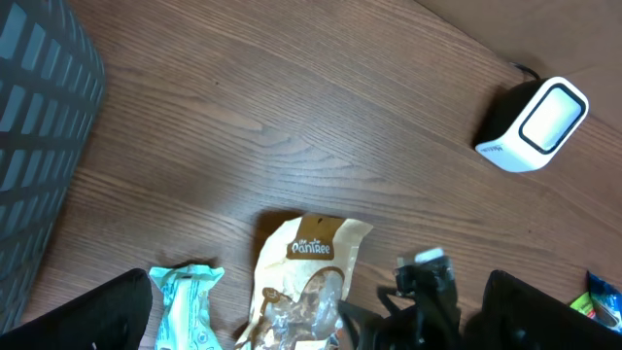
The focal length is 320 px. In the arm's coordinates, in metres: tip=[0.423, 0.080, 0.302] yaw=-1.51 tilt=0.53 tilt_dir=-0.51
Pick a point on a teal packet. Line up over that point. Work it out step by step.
Teal packet: pixel (185, 283)
Going straight down, the gripper lands at: (236, 198)
Gap right in the picture ≈ -0.057 m
Gap up in the picture ≈ -0.089 m
Picture right, in the arm's axes = (cos(yaw), sin(yaw)) = (cos(-1.51), sin(-1.51)) = (0.061, -0.998)
Picture up, in the arm's axes = (-sin(yaw), cos(yaw)) = (0.998, 0.061)
Move = gap right * picture right + gap up * picture up = -0.057 * (0.061, -0.998) + (-0.089) * (0.998, 0.061) = (-0.092, 0.051) m
Goal = tip + move = (0.423, 0.080) + (-0.092, 0.051) = (0.331, 0.131) m
Distance to move = sqrt((-0.092)^2 + 0.051^2) = 0.105 m
Lined up to begin with (within 0.02 m)? 0.105 >= 0.02, so no
